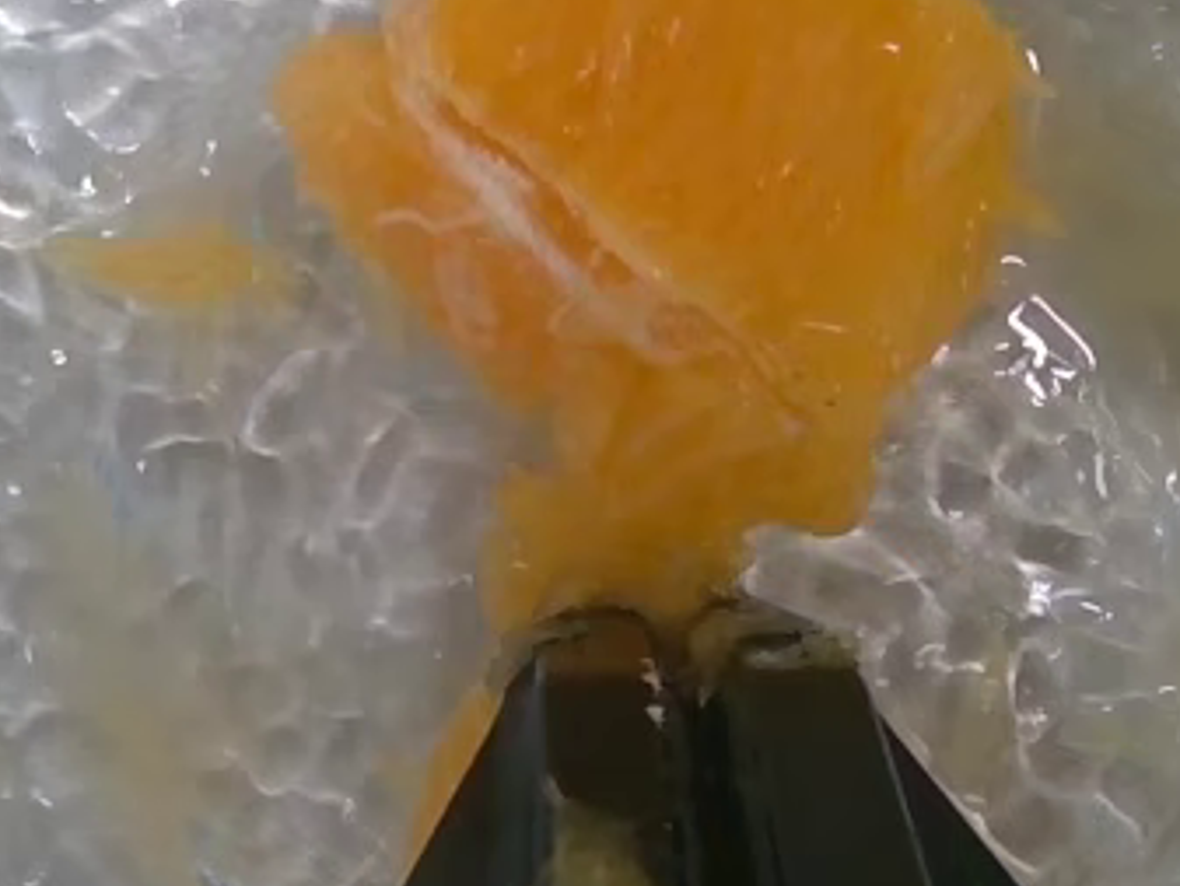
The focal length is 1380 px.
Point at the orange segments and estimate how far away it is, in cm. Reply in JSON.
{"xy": [674, 138], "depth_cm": 8.0}
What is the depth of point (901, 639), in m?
0.11
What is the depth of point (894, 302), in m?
0.08
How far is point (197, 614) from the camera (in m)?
0.12
